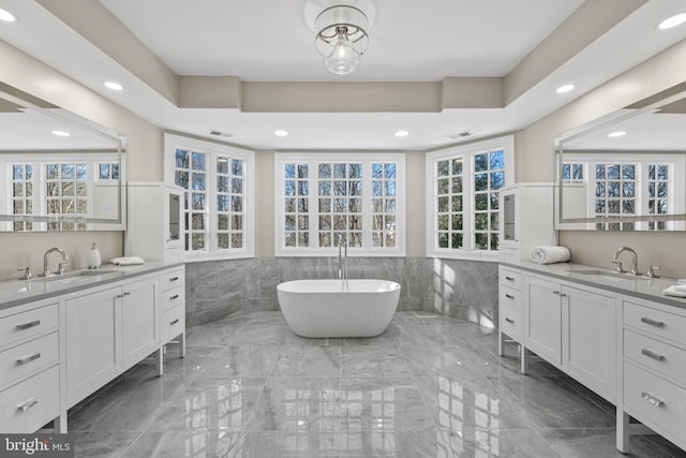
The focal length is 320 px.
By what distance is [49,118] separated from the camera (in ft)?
7.64

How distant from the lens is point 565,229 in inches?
121

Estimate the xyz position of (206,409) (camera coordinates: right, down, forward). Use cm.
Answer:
(-94, 124, 218)

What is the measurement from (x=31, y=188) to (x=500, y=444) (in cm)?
348

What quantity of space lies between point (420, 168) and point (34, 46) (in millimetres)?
4281

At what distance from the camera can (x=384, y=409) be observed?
218cm

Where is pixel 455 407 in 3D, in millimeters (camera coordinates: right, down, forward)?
(779, 1237, 2203)

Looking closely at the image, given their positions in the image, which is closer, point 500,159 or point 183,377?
point 183,377

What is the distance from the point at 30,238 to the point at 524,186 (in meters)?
4.21

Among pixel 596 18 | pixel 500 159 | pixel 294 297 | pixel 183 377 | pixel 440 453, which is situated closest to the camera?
pixel 440 453

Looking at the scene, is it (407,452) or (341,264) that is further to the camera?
(341,264)

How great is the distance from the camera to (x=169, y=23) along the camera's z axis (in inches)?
94.2

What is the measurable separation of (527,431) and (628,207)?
1838 millimetres

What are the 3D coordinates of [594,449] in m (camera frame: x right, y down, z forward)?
(1.44, 1.26, 1.81)

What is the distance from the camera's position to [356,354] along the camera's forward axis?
3.15 meters

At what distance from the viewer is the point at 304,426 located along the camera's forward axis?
1995 mm

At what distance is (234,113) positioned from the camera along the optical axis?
3344mm

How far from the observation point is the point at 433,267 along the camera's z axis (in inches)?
187

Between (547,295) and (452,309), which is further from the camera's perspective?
(452,309)

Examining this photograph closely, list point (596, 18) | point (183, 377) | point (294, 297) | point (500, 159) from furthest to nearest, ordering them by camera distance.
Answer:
point (500, 159)
point (294, 297)
point (183, 377)
point (596, 18)

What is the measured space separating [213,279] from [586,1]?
462 cm

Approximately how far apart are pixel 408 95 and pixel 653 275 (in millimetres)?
2512

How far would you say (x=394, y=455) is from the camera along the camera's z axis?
1.74 metres
